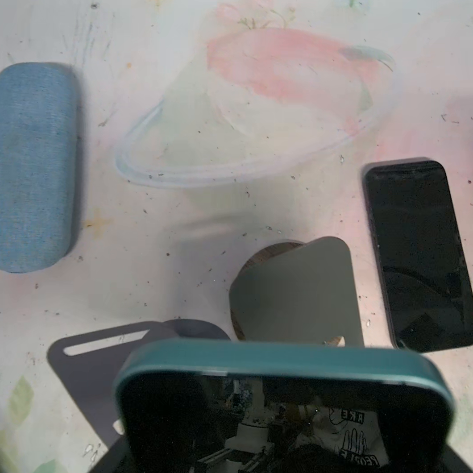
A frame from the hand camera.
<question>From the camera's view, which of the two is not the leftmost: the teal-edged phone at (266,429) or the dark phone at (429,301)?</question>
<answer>the dark phone</answer>
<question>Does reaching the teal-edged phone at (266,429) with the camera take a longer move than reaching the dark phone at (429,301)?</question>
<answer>no</answer>
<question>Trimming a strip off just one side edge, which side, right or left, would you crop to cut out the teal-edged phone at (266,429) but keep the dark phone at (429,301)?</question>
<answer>left</answer>
